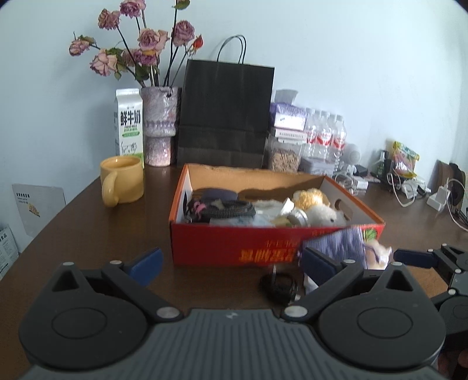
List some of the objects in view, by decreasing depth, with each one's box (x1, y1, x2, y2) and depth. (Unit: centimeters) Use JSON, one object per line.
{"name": "plastic water bottle", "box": [328, 115, 347, 171], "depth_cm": 71.4}
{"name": "plastic water bottle", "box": [302, 108, 317, 158], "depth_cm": 70.5}
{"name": "plastic water bottle", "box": [312, 111, 332, 160], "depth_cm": 70.5}
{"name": "clear plastic container", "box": [267, 135, 303, 172], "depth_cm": 64.7}
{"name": "black paper bag", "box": [177, 60, 274, 168], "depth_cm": 60.1}
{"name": "purple tissue pack", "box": [270, 103, 307, 131], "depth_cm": 58.0}
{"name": "flower vase", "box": [141, 87, 181, 167], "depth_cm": 55.8}
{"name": "white milk carton", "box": [114, 89, 144, 164], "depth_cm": 51.5}
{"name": "plush toy", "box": [292, 188, 330, 211], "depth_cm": 39.3}
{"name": "yellow mug", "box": [100, 156, 144, 207], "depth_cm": 38.8}
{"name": "plush toy", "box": [305, 204, 347, 227], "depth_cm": 36.0}
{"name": "black coiled cable", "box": [200, 200, 256, 220], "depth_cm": 32.2}
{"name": "striped cloth", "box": [302, 227, 367, 269], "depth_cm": 27.2}
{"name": "red cardboard box", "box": [169, 164, 385, 266], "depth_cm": 26.2}
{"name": "plush toy", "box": [364, 239, 393, 270], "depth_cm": 24.2}
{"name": "black coiled cable", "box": [259, 272, 298, 307], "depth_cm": 24.0}

